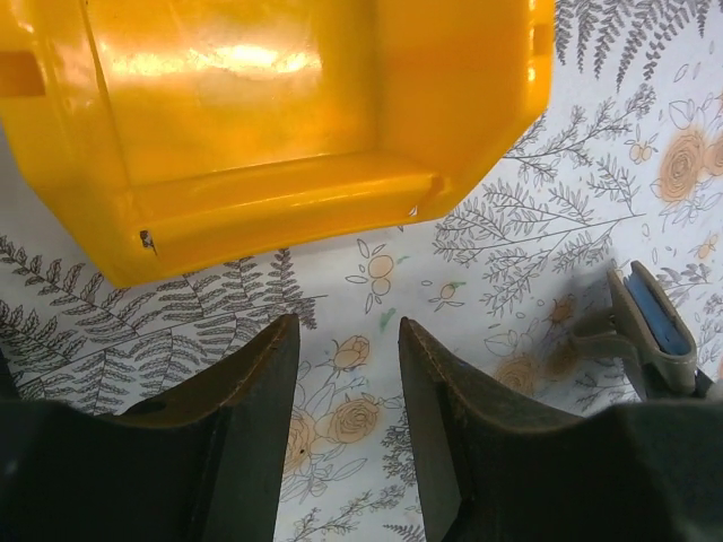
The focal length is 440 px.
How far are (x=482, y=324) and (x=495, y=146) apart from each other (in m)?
0.137

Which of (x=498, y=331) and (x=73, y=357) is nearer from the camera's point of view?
(x=73, y=357)

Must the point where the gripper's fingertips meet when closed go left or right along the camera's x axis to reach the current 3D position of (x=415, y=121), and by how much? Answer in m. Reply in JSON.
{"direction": "right", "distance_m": 0.024}

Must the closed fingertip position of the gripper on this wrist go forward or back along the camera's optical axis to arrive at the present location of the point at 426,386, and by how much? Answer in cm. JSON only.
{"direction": "back", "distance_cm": 5.5}

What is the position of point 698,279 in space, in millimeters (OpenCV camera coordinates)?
(253, 3, 321)

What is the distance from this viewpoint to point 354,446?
0.762 feet

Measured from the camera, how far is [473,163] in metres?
0.136

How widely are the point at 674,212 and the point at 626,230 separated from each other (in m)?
0.046

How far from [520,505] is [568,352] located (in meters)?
0.261

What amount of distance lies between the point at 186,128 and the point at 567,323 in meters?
0.240

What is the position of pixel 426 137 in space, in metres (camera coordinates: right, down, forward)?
(0.025, -0.048, 0.153)

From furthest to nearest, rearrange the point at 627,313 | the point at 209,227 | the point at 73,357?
1. the point at 627,313
2. the point at 73,357
3. the point at 209,227

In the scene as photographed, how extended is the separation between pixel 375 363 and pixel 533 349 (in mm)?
109

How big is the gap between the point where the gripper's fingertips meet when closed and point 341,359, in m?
0.067

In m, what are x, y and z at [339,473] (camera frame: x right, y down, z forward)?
(-0.007, 0.106, 0.234)

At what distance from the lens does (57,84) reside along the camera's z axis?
0.076 metres

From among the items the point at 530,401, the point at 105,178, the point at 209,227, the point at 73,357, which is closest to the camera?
the point at 530,401

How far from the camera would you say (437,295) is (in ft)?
0.735

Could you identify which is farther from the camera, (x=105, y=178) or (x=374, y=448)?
(x=374, y=448)

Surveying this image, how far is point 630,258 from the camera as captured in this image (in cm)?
28.0

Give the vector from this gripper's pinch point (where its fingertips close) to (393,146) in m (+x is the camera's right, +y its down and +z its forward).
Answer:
(0.018, -0.069, 0.024)

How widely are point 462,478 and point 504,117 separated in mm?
93

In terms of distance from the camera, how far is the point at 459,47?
0.128 meters

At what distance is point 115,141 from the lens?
0.142 metres

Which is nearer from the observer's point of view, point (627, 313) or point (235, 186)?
point (235, 186)

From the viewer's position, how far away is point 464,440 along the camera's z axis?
0.065m

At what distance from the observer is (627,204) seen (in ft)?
0.863
